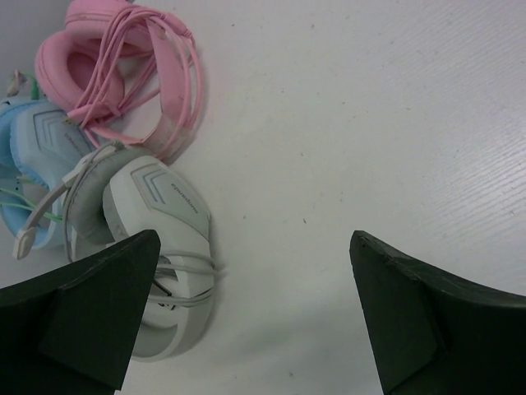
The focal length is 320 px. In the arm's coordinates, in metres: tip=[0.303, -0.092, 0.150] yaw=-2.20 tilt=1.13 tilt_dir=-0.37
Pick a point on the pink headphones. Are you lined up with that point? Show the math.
Pink headphones: at (79, 77)
Going straight down, the gripper lands at: (342, 246)
Offset right in the picture ≈ -0.292 m
Offset up in the picture ≈ 0.207 m
Picture right, in the arm's axes = (cos(yaw), sin(yaw)) = (cos(-2.20), sin(-2.20)) = (-0.589, -0.808)
Picture up, in the arm's axes = (-sin(yaw), cos(yaw)) = (0.808, -0.589)
Move = offset right × picture right + offset up × picture up = -0.292 × (-0.589, -0.808) + 0.207 × (0.808, -0.589) = (0.339, 0.114) m
Goal = tip + move = (0.303, -0.092) + (0.339, 0.114) = (0.642, 0.022) m
Distance to move = √(0.339² + 0.114²) = 0.358 m
Lined up (within 0.02 m)? 0.358 ≥ 0.02, so no
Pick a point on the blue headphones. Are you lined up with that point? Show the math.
Blue headphones: at (43, 147)
Going straight down, the gripper lands at: (342, 246)
Offset right in the picture ≈ -0.331 m
Offset up in the picture ≈ 0.122 m
Picture right, in the arm's axes = (cos(yaw), sin(yaw)) = (cos(-2.20), sin(-2.20)) = (-0.589, -0.808)
Picture up, in the arm's axes = (-sin(yaw), cos(yaw)) = (0.808, -0.589)
Move = offset right × picture right + offset up × picture up = -0.331 × (-0.589, -0.808) + 0.122 × (0.808, -0.589) = (0.294, 0.196) m
Goal = tip + move = (0.303, -0.092) + (0.294, 0.196) = (0.597, 0.104) m
Distance to move = √(0.294² + 0.196²) = 0.353 m
Lined up (within 0.02 m)? 0.353 ≥ 0.02, so no
